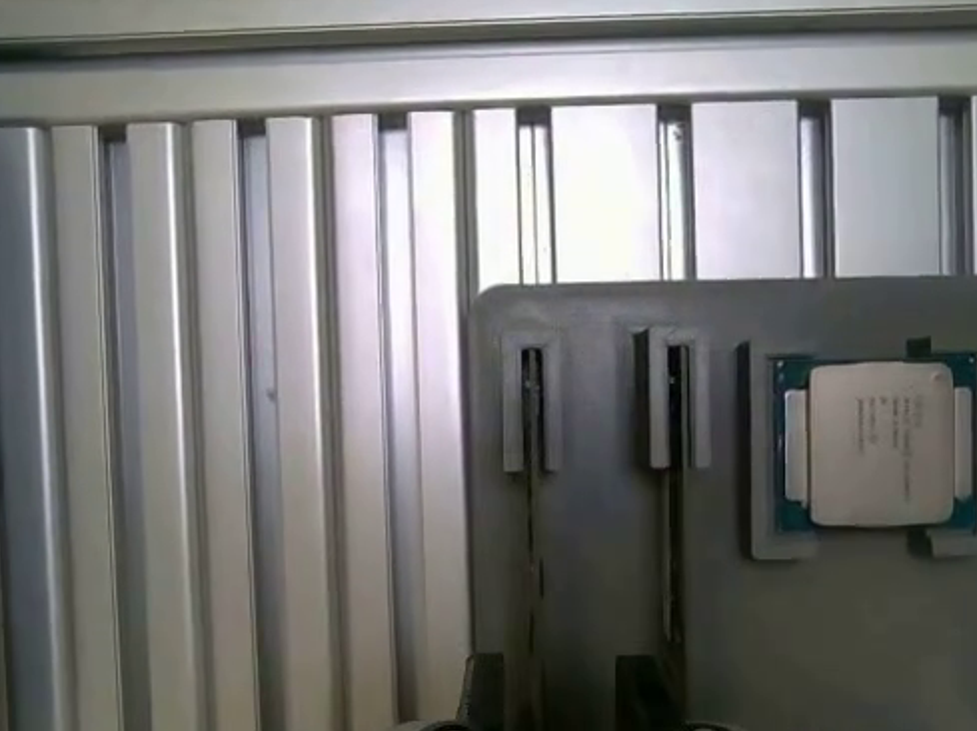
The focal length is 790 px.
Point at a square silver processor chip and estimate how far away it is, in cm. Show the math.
Position in the image: (884, 416)
Endpoints: (883, 362), (883, 526)
Size in the image = 526 - 362 = 164 px
True size ≈ 4.2 cm
Distance from the camera = focal length · true size / size in the image = 790 · 4.2 / 164 = 20.2 cm
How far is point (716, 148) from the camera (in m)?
0.223
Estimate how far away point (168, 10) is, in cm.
22.1
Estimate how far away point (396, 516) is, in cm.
22.9
